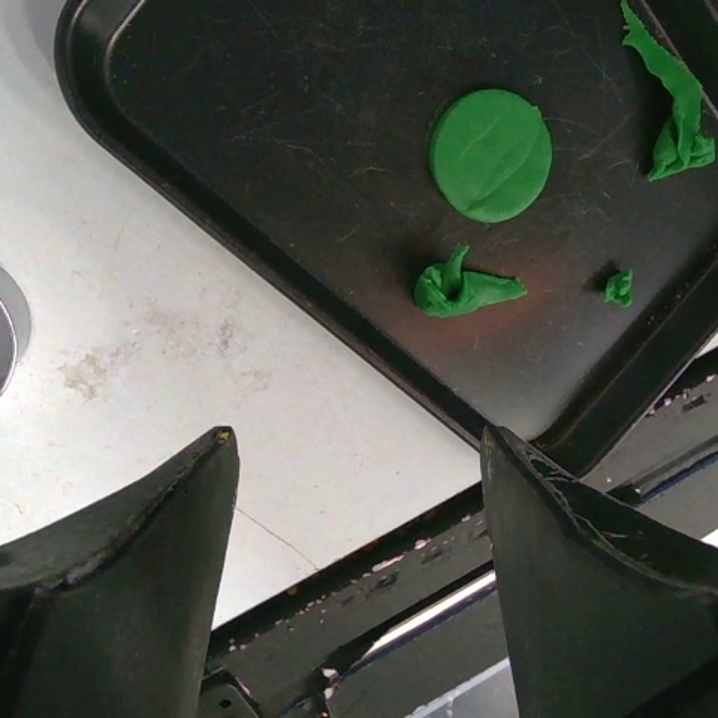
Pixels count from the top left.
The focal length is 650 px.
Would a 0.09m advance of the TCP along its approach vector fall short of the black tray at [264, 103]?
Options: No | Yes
Yes
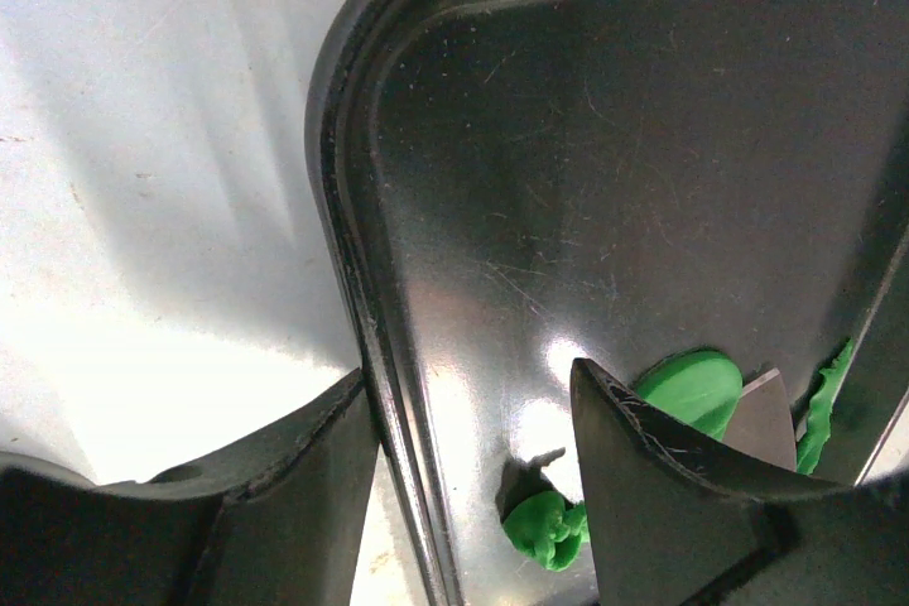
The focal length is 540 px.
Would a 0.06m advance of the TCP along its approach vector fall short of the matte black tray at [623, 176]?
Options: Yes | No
No
